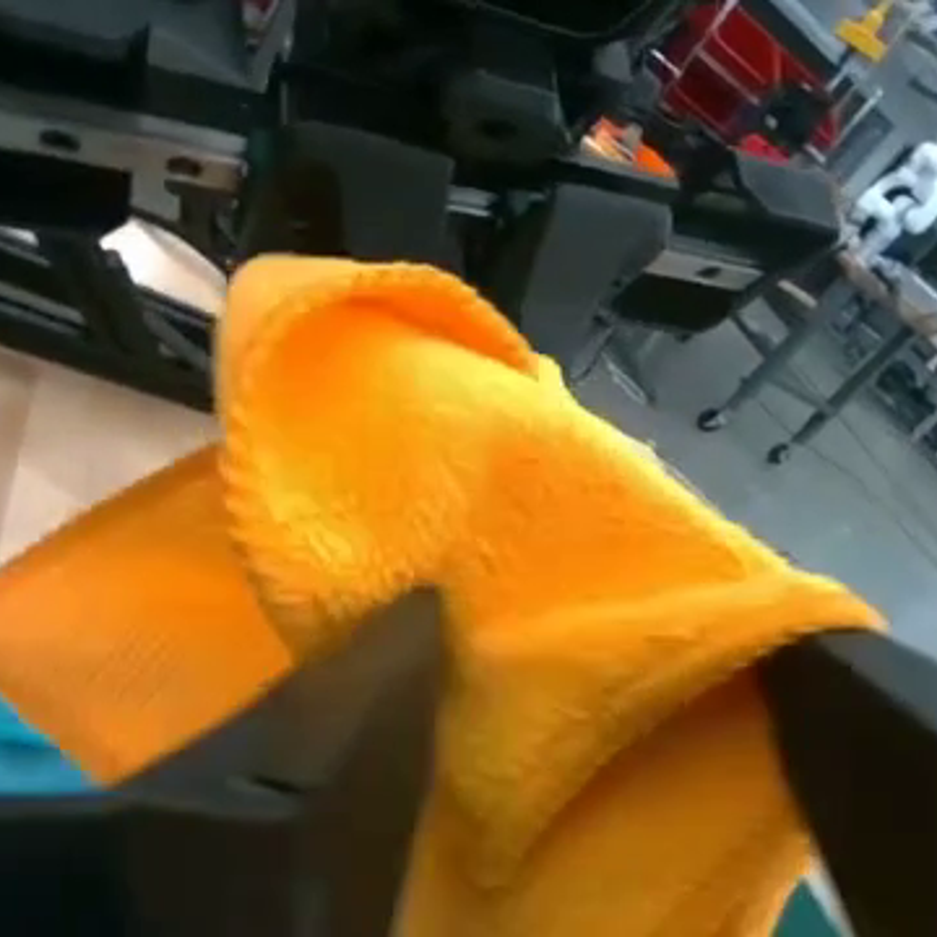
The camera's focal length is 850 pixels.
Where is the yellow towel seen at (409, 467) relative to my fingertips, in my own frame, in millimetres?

25 millimetres left / 19 millimetres up / 3 millimetres forward

